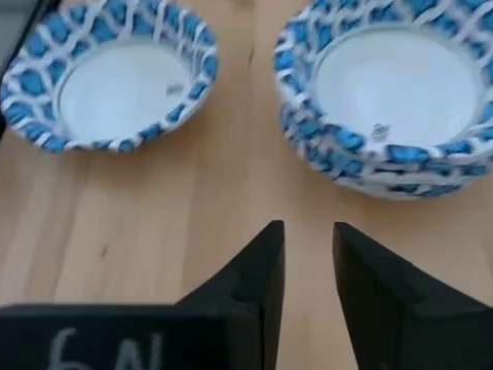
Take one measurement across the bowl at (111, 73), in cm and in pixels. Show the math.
True span ≈ 18.9 cm
Edge pixels: (3, 77), (215, 74)
Apparent span = sqrt((215 - 3)^2 + (77 - 74)^2) = 212 px
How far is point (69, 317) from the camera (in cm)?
3.4
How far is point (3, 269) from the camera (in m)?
0.261
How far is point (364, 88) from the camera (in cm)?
27.8
